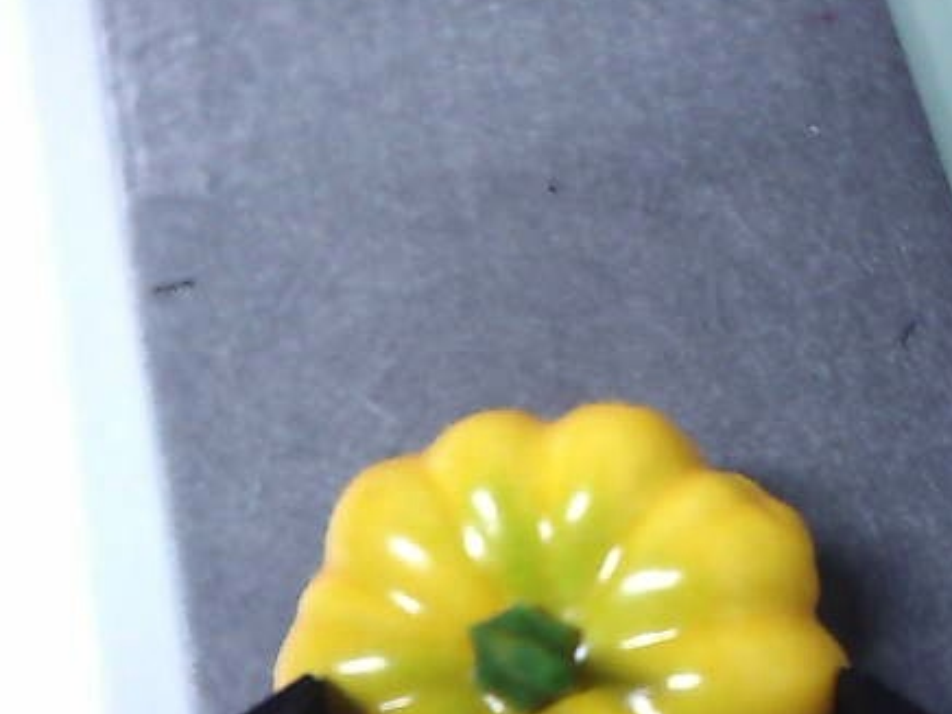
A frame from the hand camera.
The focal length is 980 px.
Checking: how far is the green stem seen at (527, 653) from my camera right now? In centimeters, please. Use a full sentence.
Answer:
The range from the camera to the green stem seen at (527, 653) is 11.1 cm.
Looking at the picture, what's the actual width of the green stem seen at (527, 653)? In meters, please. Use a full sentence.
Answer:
Side to side, the width of the green stem seen at (527, 653) is about 0.012 m.
